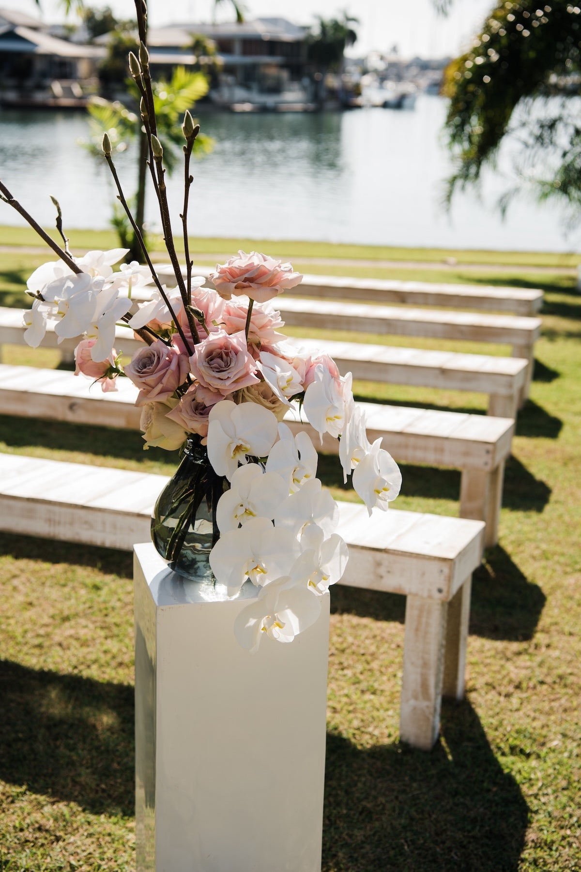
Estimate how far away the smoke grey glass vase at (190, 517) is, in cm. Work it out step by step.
Opposite edges: (199, 436), (178, 573)
Actual size ≈ 21.5 cm
Size in the image = √((199 - 178)² + (573 - 436)²) = 139 px
Focal length ≈ 870 px
Depth = focal length · actual size / size in the image = 870 · 21.5 / 139 = 134.6 cm
